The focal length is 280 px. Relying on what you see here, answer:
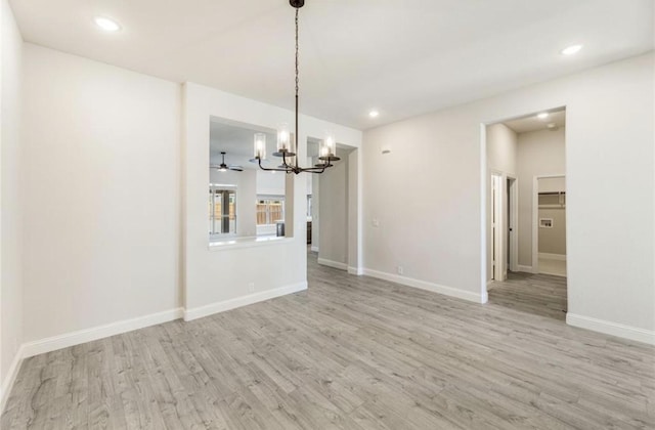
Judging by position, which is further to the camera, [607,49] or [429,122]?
[429,122]

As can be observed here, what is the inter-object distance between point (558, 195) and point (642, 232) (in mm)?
5857

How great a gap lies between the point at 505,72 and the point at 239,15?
118 inches

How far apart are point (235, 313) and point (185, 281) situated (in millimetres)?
777

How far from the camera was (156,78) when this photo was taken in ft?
11.3

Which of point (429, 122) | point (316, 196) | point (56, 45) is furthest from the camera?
point (316, 196)

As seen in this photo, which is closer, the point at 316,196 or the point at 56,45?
the point at 56,45

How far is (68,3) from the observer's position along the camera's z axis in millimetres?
2223

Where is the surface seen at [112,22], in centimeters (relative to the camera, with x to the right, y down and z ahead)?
(-185, -166, 244)

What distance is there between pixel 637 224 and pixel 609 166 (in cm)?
68

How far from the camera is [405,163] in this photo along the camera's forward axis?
520 centimetres

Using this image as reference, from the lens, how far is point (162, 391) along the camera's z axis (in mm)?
2211

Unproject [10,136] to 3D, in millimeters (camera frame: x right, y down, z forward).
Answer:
(-2578, -637, 2314)

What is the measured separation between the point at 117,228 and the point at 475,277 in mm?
4787

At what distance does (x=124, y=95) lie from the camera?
3.24 metres

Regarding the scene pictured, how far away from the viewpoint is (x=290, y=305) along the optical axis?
4.13m

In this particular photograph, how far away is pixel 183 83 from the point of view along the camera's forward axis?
3.62m

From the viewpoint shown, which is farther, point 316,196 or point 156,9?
point 316,196

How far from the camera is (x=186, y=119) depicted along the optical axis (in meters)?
3.58

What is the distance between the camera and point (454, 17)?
7.85ft

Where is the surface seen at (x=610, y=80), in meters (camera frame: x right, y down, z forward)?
(3.15, -1.50, 3.16)

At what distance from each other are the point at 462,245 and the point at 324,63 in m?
3.27

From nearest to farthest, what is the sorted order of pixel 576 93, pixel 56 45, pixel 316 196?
pixel 56 45, pixel 576 93, pixel 316 196
